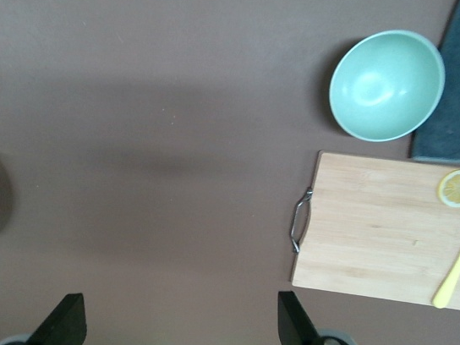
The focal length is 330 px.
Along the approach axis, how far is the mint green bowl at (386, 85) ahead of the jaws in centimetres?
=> About 29.1 cm.
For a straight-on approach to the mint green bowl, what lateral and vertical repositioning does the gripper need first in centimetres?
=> Shift 26.0 cm right and 15.1 cm up.
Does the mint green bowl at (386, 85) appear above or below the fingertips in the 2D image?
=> In the 2D image, the mint green bowl at (386, 85) is above the fingertips.
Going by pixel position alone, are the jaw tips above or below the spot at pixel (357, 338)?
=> In the photo, the jaw tips are above the spot at pixel (357, 338).
